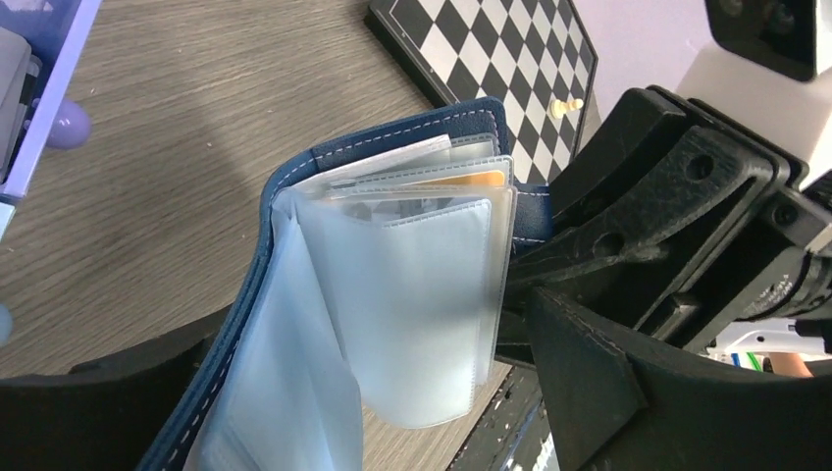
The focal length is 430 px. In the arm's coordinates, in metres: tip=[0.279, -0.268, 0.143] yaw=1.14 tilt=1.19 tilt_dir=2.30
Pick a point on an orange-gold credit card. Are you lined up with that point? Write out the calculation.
Orange-gold credit card: pixel (487, 179)
Where the gripper would land if lowered straight down: (247, 292)
Offset right in the image ~ -0.010 m, after correcting for the viewing angle (in raw pixels, the point is right of the landing spot)
Offset up in the image ~ 0.029 m
Image right, in the arm's axes = (cos(yaw), sin(yaw)) = (cos(1.14), sin(1.14)) = (0.418, 0.909)
Image up, in the arm's axes = (-sin(yaw), cos(yaw)) = (-0.909, 0.418)
Move = offset right * image right + offset up * image up = -0.010 * (0.418, 0.909) + 0.029 * (-0.909, 0.418) = (-0.031, 0.003) m
New position = tip + move = (0.279, -0.268) + (-0.031, 0.003) = (0.248, -0.265) m
Distance to move = sqrt((-0.031)**2 + 0.003**2) = 0.031 m
Lined up (within 0.02 m)? 0.031 >= 0.02, so no
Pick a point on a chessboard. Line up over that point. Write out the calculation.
Chessboard: pixel (503, 49)
Where the gripper would land if lowered straight down: (247, 292)
Offset right in the image ~ 0.230 m
Offset up in the image ~ 0.241 m
Image right, in the arm's axes = (cos(yaw), sin(yaw)) = (cos(1.14), sin(1.14)) = (0.418, 0.909)
Image up, in the arm's axes = (-sin(yaw), cos(yaw)) = (-0.909, 0.418)
Move = offset right * image right + offset up * image up = 0.230 * (0.418, 0.909) + 0.241 * (-0.909, 0.418) = (-0.123, 0.310) m
New position = tip + move = (0.279, -0.268) + (-0.123, 0.310) = (0.156, 0.042) m
Distance to move = sqrt((-0.123)**2 + 0.310**2) = 0.334 m
Lined up before the move (within 0.02 m)? 0.334 >= 0.02, so no
